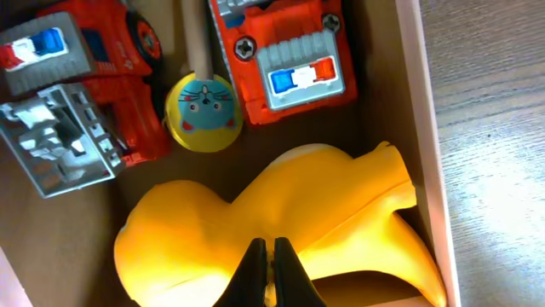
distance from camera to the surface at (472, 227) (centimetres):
20.8
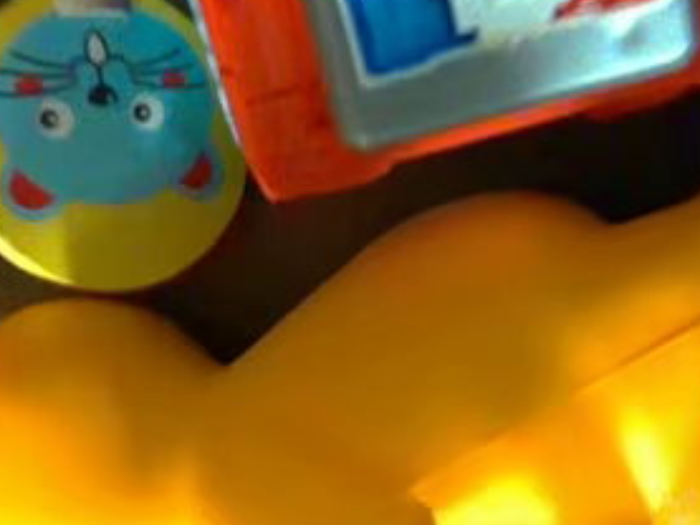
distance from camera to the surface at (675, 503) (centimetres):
9.8
